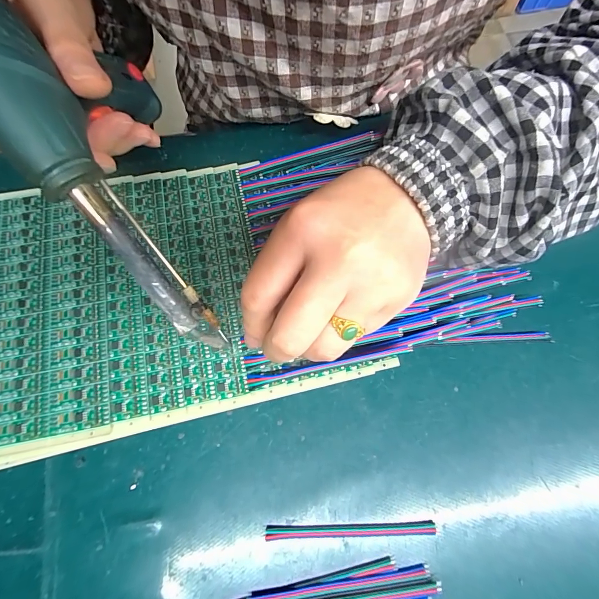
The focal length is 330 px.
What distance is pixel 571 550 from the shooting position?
0.603 ft

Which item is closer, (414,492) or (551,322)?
(414,492)

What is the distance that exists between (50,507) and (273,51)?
0.30 meters

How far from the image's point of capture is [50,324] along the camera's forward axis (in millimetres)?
199

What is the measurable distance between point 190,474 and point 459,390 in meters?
0.17

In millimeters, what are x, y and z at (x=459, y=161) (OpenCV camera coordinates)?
(78, -67, 162)

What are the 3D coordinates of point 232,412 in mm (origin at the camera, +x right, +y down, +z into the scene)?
(-42, 71, 209)

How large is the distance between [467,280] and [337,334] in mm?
116

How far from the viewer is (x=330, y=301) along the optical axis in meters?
0.14

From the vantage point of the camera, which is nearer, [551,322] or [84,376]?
[84,376]

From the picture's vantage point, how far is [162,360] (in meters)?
0.20

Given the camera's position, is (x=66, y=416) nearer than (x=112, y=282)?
Yes

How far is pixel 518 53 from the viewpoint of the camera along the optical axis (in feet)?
0.69

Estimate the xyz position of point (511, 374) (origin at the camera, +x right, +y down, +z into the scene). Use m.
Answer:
(0.135, 0.048, 0.211)

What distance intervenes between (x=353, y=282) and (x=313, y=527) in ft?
0.48

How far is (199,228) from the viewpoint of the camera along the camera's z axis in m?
0.23

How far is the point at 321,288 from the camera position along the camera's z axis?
14.0cm

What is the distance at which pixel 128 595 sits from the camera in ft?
0.60

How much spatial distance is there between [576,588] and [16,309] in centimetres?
35.5

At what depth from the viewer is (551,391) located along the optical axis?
8.16 inches
